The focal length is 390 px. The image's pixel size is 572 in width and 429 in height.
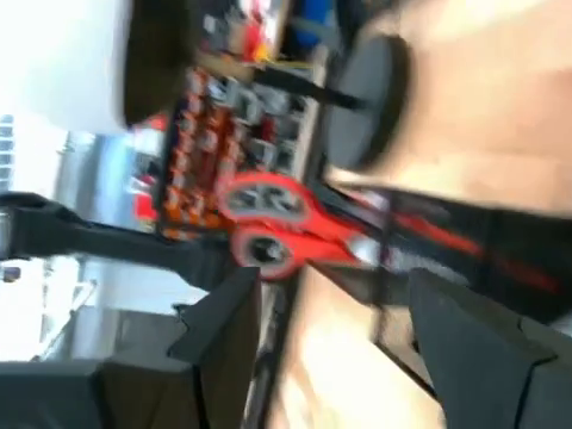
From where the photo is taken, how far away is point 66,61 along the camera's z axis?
0.308m

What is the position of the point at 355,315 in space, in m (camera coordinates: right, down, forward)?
(0.072, 0.104, 0.393)

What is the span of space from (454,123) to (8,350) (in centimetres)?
544.8

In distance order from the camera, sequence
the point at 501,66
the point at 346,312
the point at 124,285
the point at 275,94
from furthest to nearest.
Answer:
the point at 124,285, the point at 275,94, the point at 346,312, the point at 501,66

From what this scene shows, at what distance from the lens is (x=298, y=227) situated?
0.241 meters

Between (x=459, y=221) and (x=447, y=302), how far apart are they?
98 millimetres

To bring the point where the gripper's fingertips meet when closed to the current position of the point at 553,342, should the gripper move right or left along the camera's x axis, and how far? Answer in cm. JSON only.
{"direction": "right", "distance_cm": 3.1}

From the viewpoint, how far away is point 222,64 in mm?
393

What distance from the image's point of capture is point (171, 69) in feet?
1.143

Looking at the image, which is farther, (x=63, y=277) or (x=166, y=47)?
(x=63, y=277)

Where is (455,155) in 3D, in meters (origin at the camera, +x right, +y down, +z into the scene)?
(0.127, -0.044, 0.282)

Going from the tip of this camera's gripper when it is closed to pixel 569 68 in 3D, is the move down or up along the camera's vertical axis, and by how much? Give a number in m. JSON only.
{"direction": "up", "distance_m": 0.098}

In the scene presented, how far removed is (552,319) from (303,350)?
15.04 inches

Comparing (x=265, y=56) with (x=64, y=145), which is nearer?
(x=265, y=56)

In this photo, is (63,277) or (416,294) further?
(63,277)

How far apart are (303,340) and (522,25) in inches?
17.01

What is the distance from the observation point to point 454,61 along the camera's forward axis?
1.002 feet

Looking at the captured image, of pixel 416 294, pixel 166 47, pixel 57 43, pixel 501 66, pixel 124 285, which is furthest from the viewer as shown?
pixel 124 285

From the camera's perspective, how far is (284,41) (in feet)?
7.366

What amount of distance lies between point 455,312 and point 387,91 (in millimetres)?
320

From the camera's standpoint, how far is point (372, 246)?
0.221 metres

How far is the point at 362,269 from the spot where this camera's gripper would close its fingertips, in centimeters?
11.9

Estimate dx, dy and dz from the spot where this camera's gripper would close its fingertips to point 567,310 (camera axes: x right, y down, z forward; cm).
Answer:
(11.9, 2.6, 6.6)

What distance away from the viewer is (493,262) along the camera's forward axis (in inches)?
6.31

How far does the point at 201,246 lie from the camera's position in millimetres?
545

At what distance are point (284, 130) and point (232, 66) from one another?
1.823 m

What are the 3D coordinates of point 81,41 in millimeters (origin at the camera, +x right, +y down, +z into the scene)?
(-158, -135, 300)
